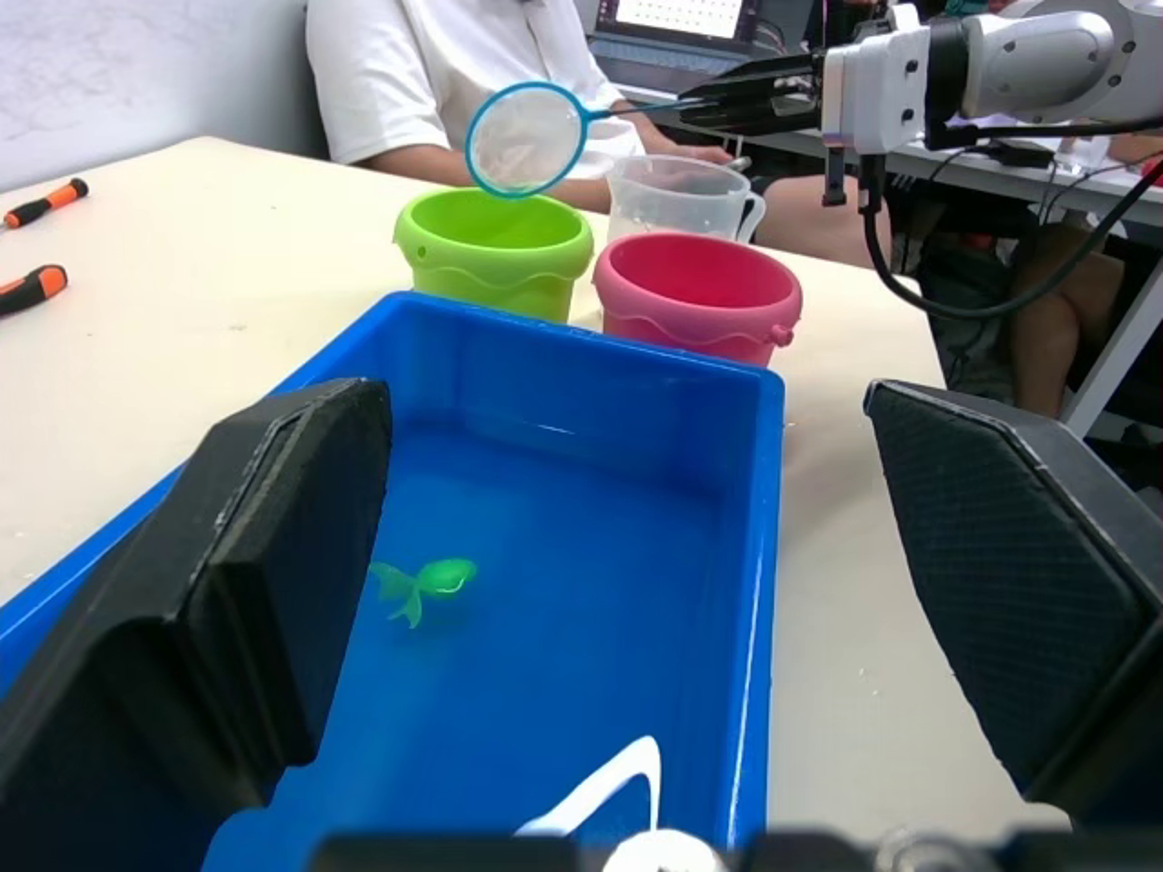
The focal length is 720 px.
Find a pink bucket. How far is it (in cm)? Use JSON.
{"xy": [709, 273], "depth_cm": 41.3}
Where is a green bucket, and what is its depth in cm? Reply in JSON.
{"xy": [515, 255], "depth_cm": 37.1}
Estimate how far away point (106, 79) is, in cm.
68.5
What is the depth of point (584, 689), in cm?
25.1
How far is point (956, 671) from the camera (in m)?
0.079
